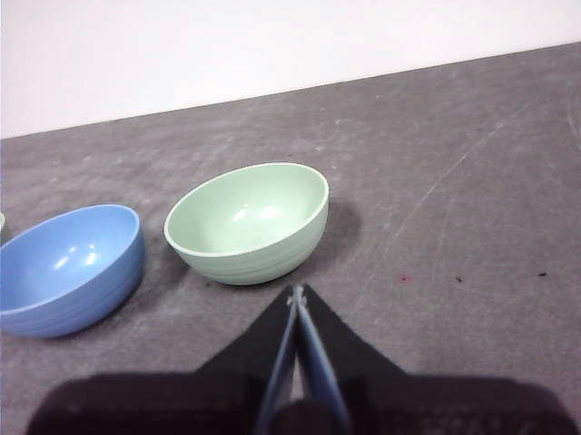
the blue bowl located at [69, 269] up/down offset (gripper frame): 113 millimetres down
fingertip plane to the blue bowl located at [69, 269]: 235 millimetres
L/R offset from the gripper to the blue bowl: 213 millimetres left
